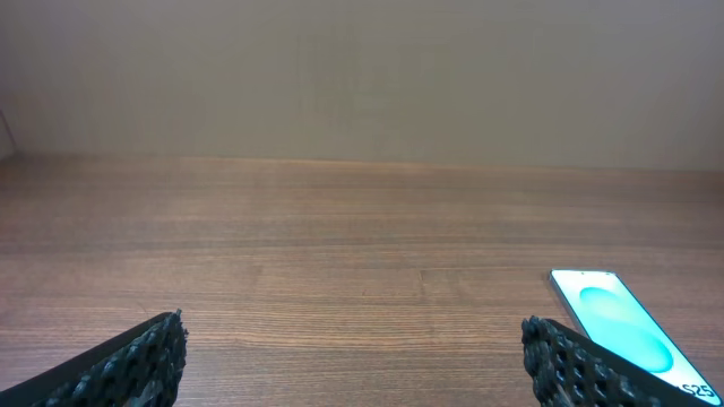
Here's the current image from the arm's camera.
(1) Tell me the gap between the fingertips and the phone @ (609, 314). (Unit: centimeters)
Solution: 33.6 centimeters
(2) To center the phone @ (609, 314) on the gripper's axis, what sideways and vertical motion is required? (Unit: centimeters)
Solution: 22.7 centimeters right / 16.6 centimeters down
